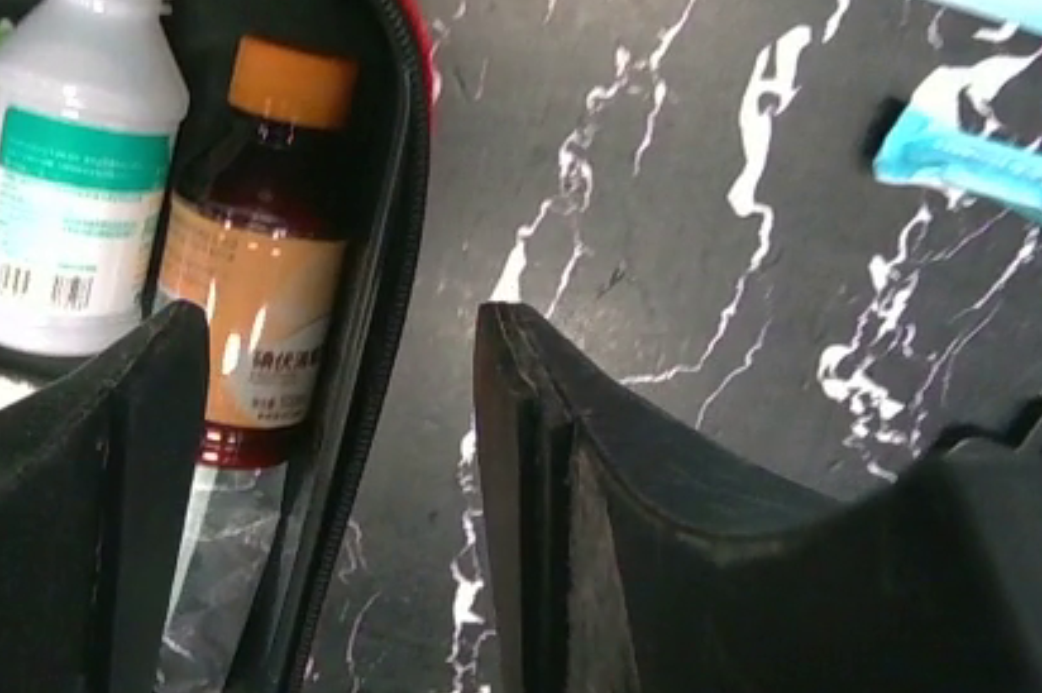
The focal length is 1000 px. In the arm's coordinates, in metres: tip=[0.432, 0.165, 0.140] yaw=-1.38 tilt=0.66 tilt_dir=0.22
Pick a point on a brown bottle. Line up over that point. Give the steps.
Brown bottle: at (254, 249)
Where the gripper would land: (358, 203)
Gap right in the picture ≈ -0.023 m
Gap up in the picture ≈ -0.010 m
Picture right, in the arm's axes = (cos(yaw), sin(yaw)) = (cos(-1.38), sin(-1.38)) = (0.190, -0.982)
Picture up, in the arm's axes = (-sin(yaw), cos(yaw)) = (0.982, 0.190)
Move = gap right * picture right + gap up * picture up = -0.023 * (0.190, -0.982) + (-0.010) * (0.982, 0.190) = (-0.014, 0.021) m
Target = tip + move = (0.432, 0.165) + (-0.014, 0.021) = (0.418, 0.186) m
Distance to move = sqrt((-0.014)^2 + 0.021^2) = 0.025 m
Lined up to begin with (within 0.02 m)? 0.025 >= 0.02, so no
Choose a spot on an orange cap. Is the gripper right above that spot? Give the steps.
Orange cap: at (287, 84)
Where the gripper would land: (358, 203)
Gap right in the picture ≈ -0.016 m
Gap up in the picture ≈ 0.027 m
Picture right, in the arm's axes = (cos(yaw), sin(yaw)) = (cos(-1.38), sin(-1.38)) = (0.190, -0.982)
Picture up, in the arm's axes = (-sin(yaw), cos(yaw)) = (0.982, 0.190)
Move = gap right * picture right + gap up * picture up = -0.016 * (0.190, -0.982) + 0.027 * (0.982, 0.190) = (0.023, 0.021) m
Target = tip + move = (0.432, 0.165) + (0.023, 0.021) = (0.455, 0.186) m
Distance to move = sqrt(0.023^2 + 0.021^2) = 0.031 m
Lined up (within 0.02 m)? 0.031 >= 0.02, so no
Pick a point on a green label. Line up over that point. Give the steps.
Green label: at (46, 147)
Where the gripper would land: (358, 203)
Gap right in the picture ≈ -0.068 m
Gap up in the picture ≈ 0.014 m
Picture right, in the arm's axes = (cos(yaw), sin(yaw)) = (cos(-1.38), sin(-1.38)) = (0.190, -0.982)
Picture up, in the arm's axes = (-sin(yaw), cos(yaw)) = (0.982, 0.190)
Move = gap right * picture right + gap up * picture up = -0.068 * (0.190, -0.982) + 0.014 * (0.982, 0.190) = (0.001, 0.069) m
Target = tip + move = (0.432, 0.165) + (0.001, 0.069) = (0.433, 0.234) m
Distance to move = sqrt(0.001^2 + 0.069^2) = 0.069 m
Lined up to begin with (within 0.02 m)? 0.069 >= 0.02, so no
